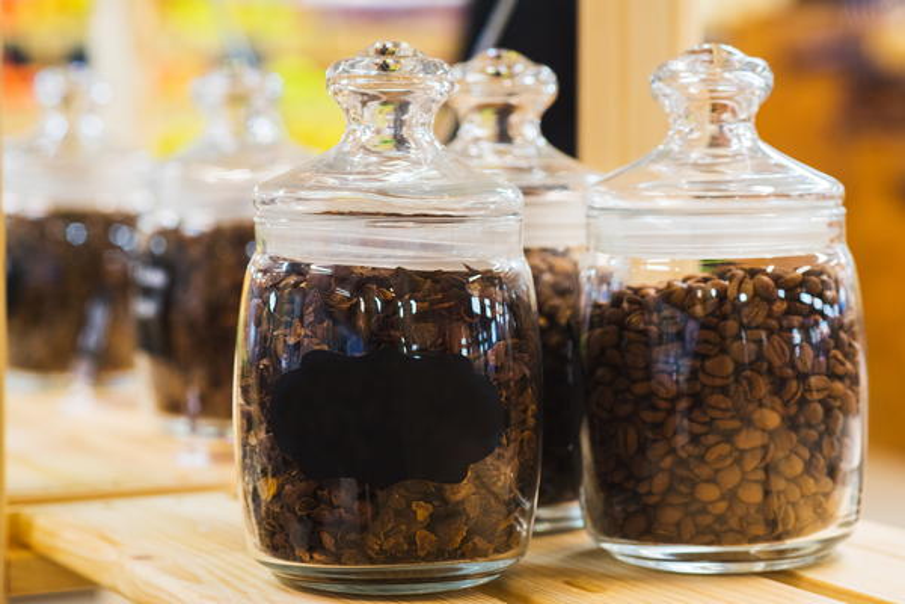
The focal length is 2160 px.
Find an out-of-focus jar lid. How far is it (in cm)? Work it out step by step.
Location: (521, 142)
Opposite edges: (477, 56), (573, 245)
Span in pixels = √((573 − 477)² + (245 − 56)²) = 212 px
Physical span ≈ 9.0 cm
Distance = focal length × physical span / span in pixels = 2160 × 9.0 / 212 = 91.7 cm
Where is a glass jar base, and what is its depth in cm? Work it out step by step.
Location: (388, 577)
Opposite edges: (276, 577), (515, 562)
Span in pixels = √((515 − 276)² + (577 − 562)²) = 239 px
Physical span ≈ 8.8 cm
Distance = focal length × physical span / span in pixels = 2160 × 8.8 / 239 = 79.5 cm
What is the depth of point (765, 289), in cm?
81.0
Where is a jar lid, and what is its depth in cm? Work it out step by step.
Location: (388, 150)
Opposite edges: (258, 189), (512, 186)
Span in pixels = √((512 − 258)² + (189 − 186)²) = 254 px
Physical span ≈ 9.5 cm
Distance = focal length × physical span / span in pixels = 2160 × 9.5 / 254 = 80.8 cm
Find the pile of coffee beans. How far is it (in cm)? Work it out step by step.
Location: (724, 406)
Opposite edges: (589, 518), (854, 301)
Span in pixels = √((854 − 589)² + (518 − 301)²) = 343 px
Physical span ≈ 13.0 cm
Distance = focal length × physical span / span in pixels = 2160 × 13.0 / 343 = 81.9 cm
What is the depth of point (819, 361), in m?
0.818
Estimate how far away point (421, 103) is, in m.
0.817
